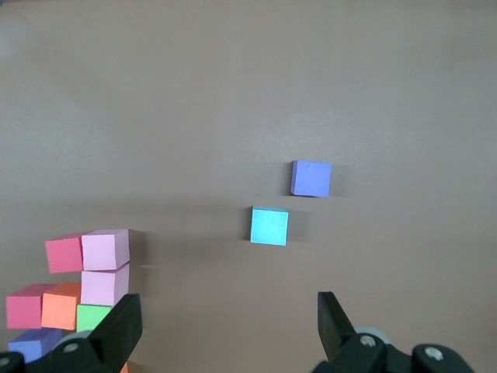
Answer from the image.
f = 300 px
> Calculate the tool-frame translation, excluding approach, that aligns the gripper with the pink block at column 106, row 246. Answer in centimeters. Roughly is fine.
24 cm left, then 8 cm down
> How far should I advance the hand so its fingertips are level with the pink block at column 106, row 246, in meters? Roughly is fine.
0.35 m
